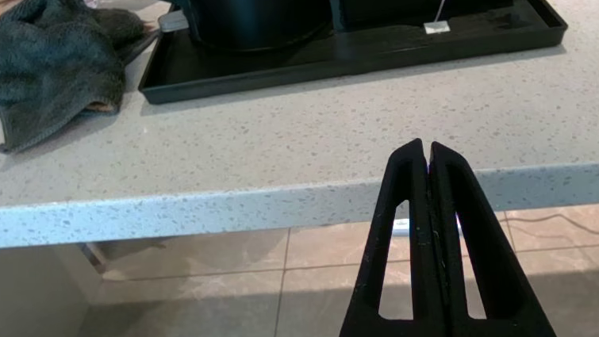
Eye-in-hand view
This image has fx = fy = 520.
From where this photo was taken, how far away is the spot at (134, 97)? I need it in centimetres.
47.1

Estimate how far from the lens the spot at (182, 330) is. I need it in centimetres.
129.5

The spot at (194, 268) is how far from the camera? I need it in centimetres.
141.8

Camera-to-spot at (403, 303) range? I need it in centimetres.
118.8

From where the camera sits, does the spot at (343, 11) lie nearer than the spot at (526, 67)? Yes or no?
No.

For this image, determine the depth of the spot at (565, 9). I need it in centimetres.
42.7

